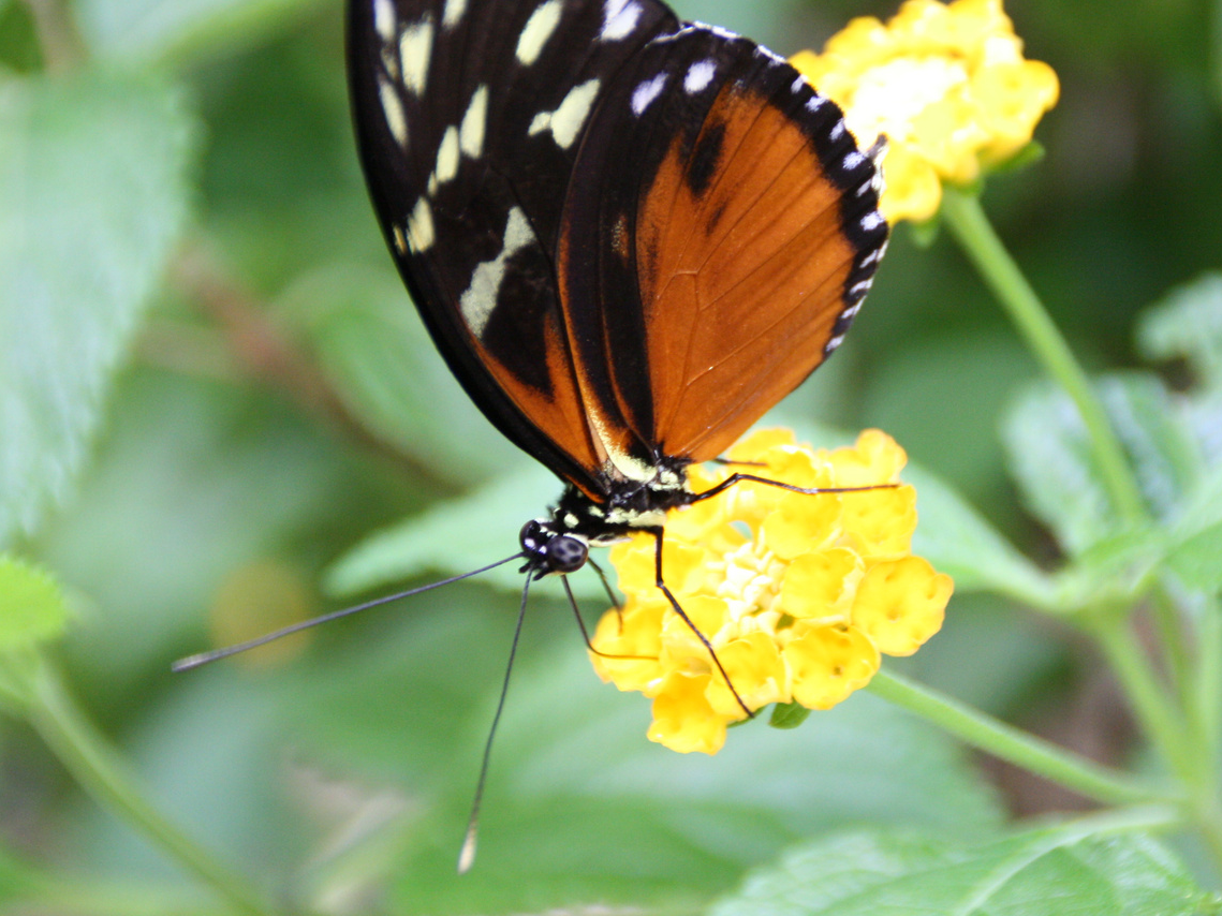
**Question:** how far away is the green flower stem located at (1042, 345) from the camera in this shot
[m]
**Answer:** It's roughly 0.135 m from the lens.

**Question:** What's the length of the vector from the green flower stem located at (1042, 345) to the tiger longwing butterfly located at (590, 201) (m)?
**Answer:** Just about 0.033 m.

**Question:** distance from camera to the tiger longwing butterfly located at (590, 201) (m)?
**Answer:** The tiger longwing butterfly located at (590, 201) sits about 0.140 m away.

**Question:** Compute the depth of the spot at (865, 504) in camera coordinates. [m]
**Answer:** About 0.126 m from the camera.

